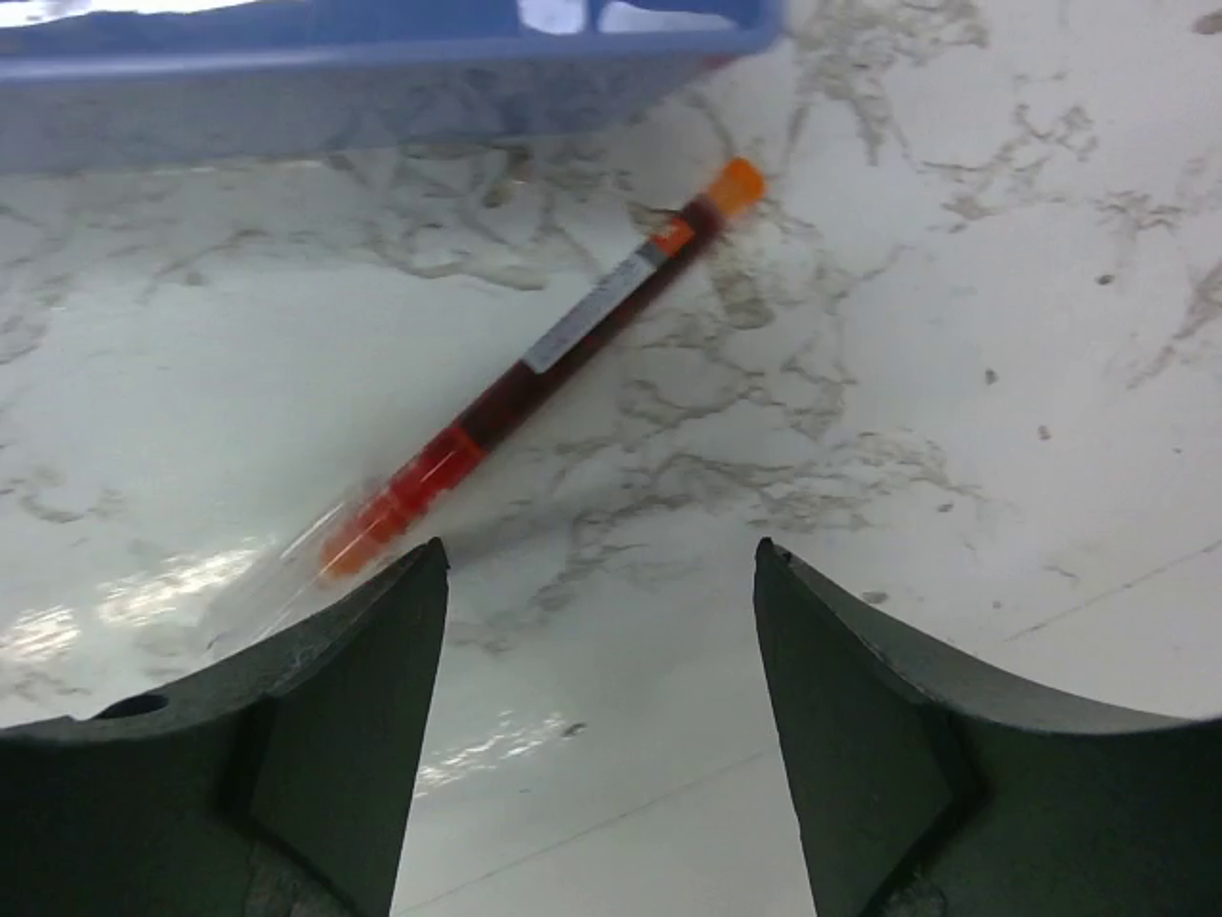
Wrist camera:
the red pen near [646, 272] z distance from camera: 0.15 m
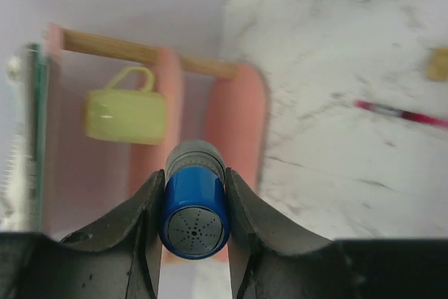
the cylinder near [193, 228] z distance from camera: 0.08 m
